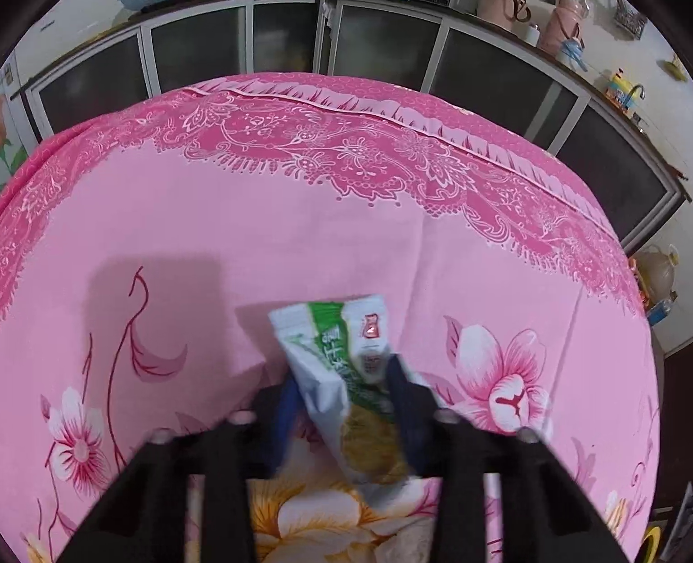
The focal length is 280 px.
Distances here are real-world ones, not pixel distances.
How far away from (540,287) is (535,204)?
0.110 m

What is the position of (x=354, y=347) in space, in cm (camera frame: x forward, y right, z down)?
(10.4, 0.3, 2.5)

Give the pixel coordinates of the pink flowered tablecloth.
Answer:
(254, 225)

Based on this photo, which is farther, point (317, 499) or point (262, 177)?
point (262, 177)

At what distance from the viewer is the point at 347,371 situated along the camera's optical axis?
100 mm

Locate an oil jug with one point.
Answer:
(656, 270)

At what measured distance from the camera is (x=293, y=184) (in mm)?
179

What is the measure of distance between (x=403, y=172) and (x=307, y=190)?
80mm

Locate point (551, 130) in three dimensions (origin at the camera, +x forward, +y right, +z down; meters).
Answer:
(0.677, 0.732, -0.557)

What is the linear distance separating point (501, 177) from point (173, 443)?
0.310m

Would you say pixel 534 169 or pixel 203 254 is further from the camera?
pixel 534 169

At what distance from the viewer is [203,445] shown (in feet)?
0.205

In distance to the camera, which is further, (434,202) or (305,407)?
(434,202)

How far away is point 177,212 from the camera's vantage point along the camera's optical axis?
6.03 inches

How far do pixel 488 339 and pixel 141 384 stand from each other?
18.7 cm

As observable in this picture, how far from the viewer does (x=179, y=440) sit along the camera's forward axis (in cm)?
6.3

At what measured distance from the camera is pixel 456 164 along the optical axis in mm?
226

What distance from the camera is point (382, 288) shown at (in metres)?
0.148

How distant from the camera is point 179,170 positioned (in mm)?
173
